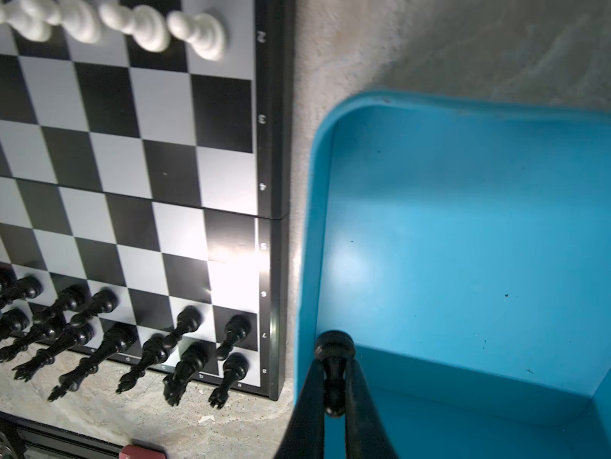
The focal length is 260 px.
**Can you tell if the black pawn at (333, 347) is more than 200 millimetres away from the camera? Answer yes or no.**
no

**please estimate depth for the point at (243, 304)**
175 millimetres

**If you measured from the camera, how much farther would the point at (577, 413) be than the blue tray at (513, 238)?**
26 millimetres

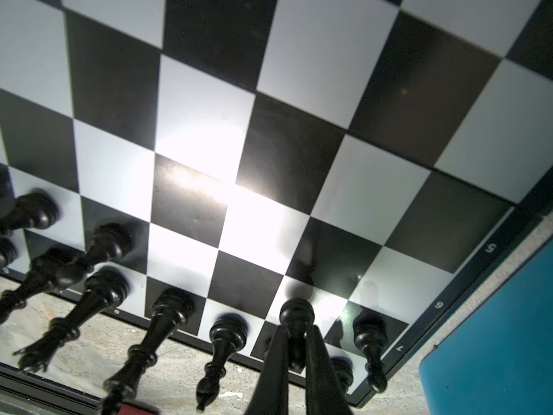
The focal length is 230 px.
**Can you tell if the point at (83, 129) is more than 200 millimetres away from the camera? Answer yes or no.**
no

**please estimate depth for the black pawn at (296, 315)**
99 millimetres

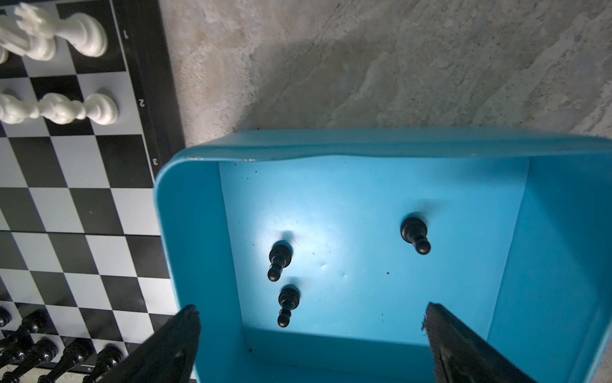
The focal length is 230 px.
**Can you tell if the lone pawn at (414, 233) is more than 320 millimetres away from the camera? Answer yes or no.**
no

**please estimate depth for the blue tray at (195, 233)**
124 millimetres

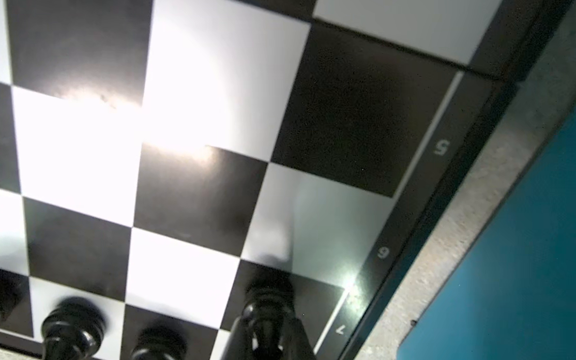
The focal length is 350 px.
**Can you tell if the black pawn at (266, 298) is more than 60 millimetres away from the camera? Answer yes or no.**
yes

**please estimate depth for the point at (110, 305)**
116 millimetres

